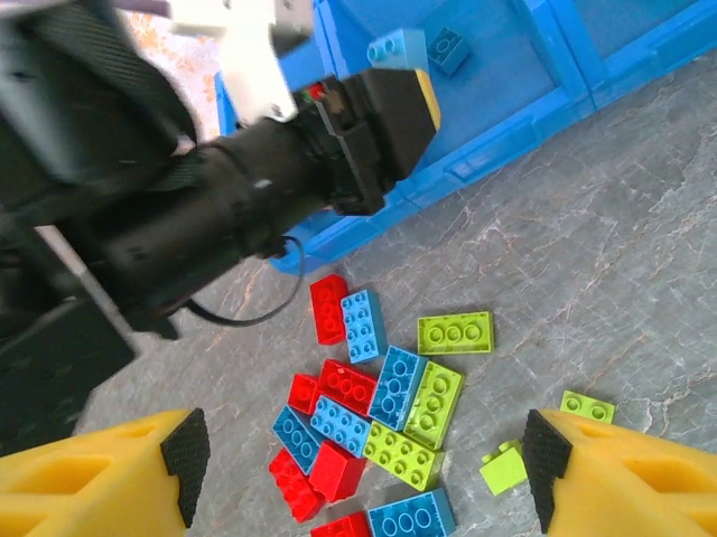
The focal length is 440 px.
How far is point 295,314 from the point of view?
0.488m

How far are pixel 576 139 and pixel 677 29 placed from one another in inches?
3.62

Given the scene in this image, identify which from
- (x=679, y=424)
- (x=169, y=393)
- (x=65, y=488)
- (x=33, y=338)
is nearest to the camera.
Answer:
(x=65, y=488)

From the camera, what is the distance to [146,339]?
2.182ft

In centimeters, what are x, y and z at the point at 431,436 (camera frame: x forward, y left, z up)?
(35.5, -5.6, -14.0)

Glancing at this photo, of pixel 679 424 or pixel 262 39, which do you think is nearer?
pixel 262 39

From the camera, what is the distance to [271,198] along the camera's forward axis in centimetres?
20.3

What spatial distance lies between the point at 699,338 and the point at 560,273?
9.4cm

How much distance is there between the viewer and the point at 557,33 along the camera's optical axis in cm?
27.9

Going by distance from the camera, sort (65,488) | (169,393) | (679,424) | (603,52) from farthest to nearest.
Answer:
(169,393)
(603,52)
(679,424)
(65,488)

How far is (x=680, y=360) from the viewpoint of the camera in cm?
27.7

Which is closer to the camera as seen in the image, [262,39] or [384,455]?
[262,39]

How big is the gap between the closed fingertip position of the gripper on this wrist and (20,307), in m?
0.123

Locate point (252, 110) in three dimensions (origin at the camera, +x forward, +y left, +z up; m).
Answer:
(0.226, 0.057, 0.080)

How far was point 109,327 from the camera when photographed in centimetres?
15.8

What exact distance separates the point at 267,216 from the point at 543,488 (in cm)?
15.8

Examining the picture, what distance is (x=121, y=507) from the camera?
6.3cm

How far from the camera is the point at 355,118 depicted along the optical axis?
0.217 meters

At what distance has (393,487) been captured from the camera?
14.68 inches

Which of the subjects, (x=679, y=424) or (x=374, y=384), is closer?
(x=679, y=424)

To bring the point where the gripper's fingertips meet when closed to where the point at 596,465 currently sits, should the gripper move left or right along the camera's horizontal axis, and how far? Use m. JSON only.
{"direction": "right", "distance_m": 0.035}

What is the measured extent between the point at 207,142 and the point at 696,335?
0.310 metres

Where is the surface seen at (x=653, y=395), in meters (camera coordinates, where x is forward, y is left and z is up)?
(0.281, -0.188, -0.085)

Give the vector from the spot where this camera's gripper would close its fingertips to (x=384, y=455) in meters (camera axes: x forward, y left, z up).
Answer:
(0.267, -0.018, -0.123)

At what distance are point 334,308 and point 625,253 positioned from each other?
253 millimetres

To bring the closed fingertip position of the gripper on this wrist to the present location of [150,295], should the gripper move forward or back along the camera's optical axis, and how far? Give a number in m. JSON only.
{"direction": "forward", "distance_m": 0.083}

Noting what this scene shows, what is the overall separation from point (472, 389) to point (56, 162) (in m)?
0.312
